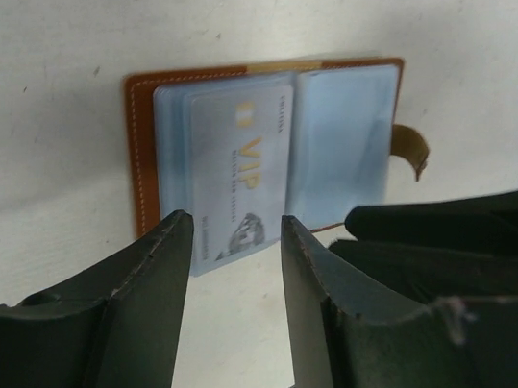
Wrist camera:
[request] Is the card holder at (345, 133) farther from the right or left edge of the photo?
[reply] left
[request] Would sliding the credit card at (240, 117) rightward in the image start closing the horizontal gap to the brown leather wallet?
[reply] yes
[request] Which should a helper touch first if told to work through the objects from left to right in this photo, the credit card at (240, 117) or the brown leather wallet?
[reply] the credit card
